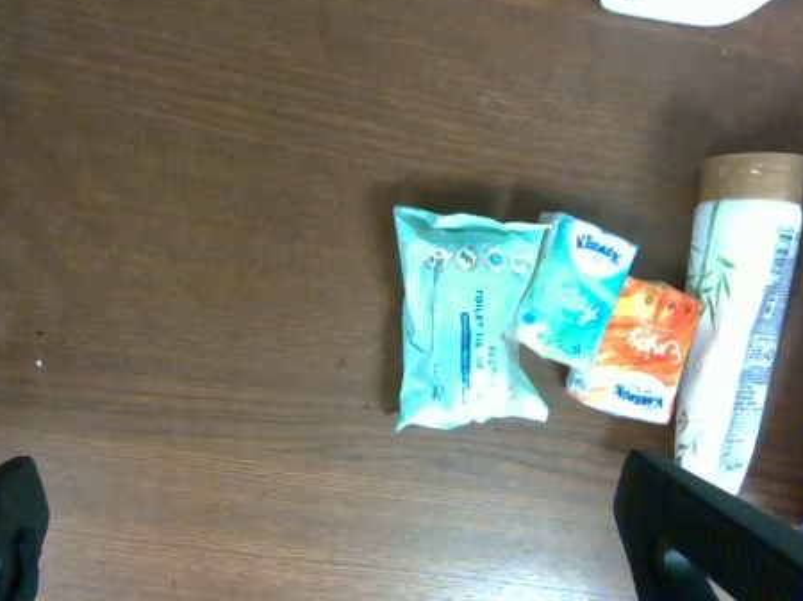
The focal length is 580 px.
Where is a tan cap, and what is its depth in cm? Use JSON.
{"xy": [745, 175], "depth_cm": 31.0}
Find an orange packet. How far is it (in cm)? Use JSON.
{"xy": [629, 386], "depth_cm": 32.5}
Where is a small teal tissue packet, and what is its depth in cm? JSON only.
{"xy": [466, 252], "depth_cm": 30.5}
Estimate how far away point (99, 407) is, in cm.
31.8
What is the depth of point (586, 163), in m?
0.343
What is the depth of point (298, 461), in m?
0.331
